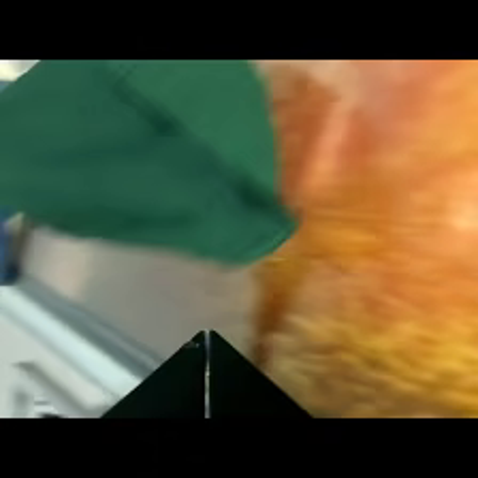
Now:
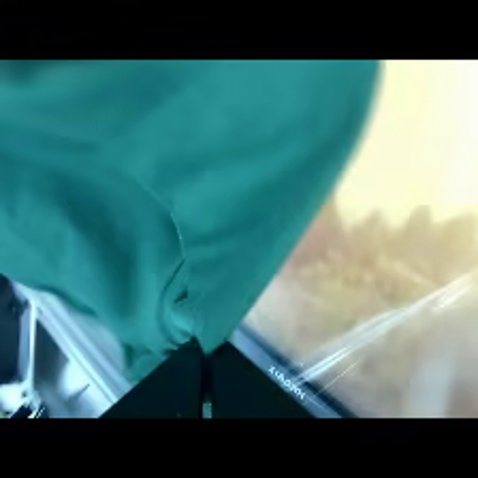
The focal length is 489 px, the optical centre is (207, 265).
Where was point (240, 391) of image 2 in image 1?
on the gripper
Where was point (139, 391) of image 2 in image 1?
on the gripper
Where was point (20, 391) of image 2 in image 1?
out of view
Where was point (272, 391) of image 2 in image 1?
on the gripper
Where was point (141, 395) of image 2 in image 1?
on the gripper
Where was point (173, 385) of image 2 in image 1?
on the gripper
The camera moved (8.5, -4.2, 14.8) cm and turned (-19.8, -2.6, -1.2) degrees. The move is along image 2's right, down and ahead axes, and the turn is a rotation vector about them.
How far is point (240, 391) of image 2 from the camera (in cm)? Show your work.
In image 1: it moves with the camera, so can't triangulate
Depth by eye ~ 13.9 cm
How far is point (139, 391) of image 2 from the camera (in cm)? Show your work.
In image 1: it moves with the camera, so can't triangulate
Depth by eye ~ 14.0 cm
